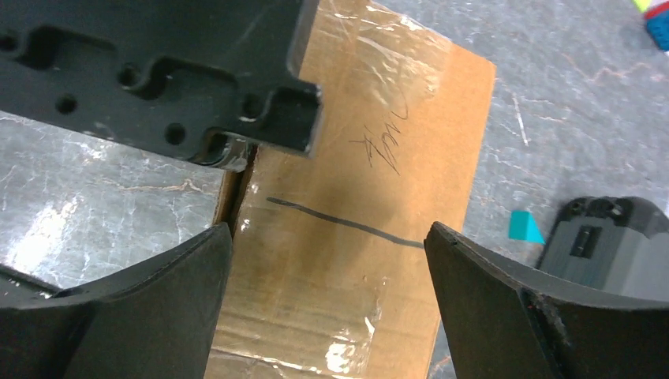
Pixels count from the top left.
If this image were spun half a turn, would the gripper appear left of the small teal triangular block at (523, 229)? no
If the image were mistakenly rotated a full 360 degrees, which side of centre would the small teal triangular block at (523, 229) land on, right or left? right
